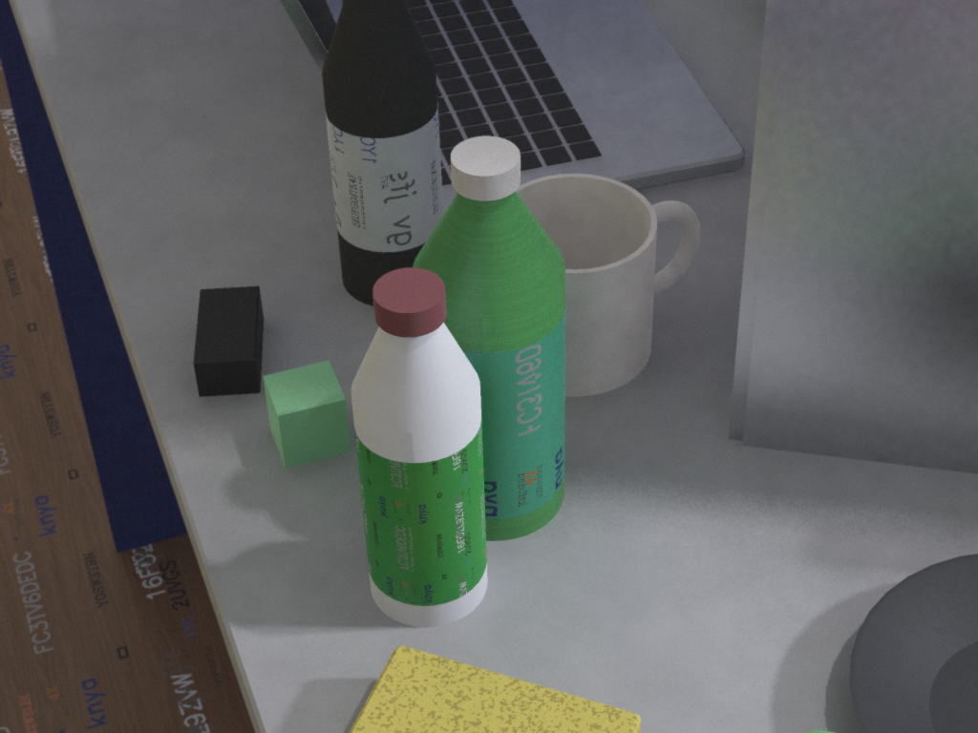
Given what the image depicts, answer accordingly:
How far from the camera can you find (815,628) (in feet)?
2.756

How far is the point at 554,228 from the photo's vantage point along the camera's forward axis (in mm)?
992

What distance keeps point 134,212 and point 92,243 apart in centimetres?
3.5

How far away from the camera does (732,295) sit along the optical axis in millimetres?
1024

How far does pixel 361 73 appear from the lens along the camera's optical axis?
0.927 metres

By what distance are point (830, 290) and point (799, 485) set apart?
0.110 metres

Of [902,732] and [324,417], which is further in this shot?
[324,417]

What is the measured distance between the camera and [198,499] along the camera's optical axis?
913 millimetres

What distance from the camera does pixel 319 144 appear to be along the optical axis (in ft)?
3.763

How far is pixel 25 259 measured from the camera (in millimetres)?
2320

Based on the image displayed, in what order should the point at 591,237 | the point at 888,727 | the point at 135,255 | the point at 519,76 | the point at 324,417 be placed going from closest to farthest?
1. the point at 888,727
2. the point at 324,417
3. the point at 591,237
4. the point at 135,255
5. the point at 519,76

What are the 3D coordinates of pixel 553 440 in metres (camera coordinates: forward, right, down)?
(0.862, 0.031, 0.035)

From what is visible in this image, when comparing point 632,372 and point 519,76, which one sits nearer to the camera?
point 632,372

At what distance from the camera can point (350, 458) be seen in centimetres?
93.2

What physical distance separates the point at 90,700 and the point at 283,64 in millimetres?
816

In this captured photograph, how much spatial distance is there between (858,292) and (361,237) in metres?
0.284

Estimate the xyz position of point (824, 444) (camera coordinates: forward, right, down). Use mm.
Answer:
(920, 170, 40)
